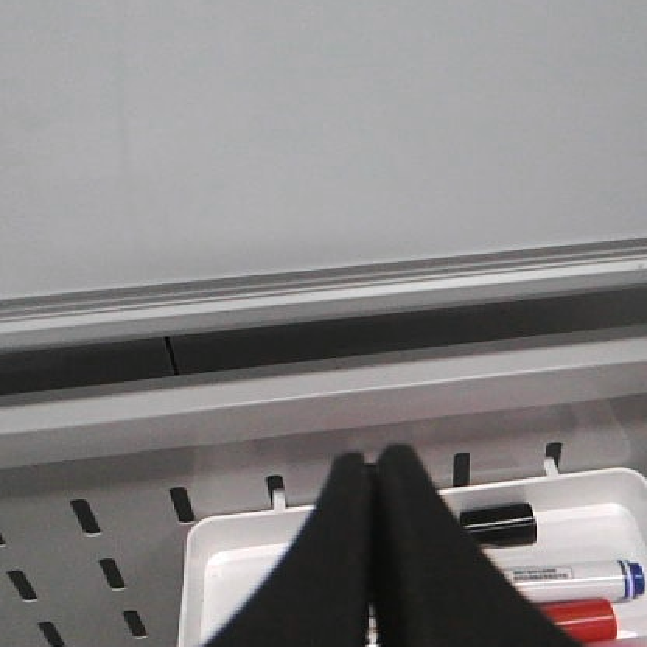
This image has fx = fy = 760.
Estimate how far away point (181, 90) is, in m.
0.211
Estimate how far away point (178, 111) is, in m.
0.215
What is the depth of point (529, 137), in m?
0.233
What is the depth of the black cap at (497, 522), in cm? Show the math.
Physical size ≈ 1.8 cm
Endpoints: (496, 506), (500, 547)
Size in the image = √((500 - 496)² + (547 - 506)²) = 41 px
Depth = focal length · physical size / size in the image = 760 · 1.8 / 41 = 33.4 cm
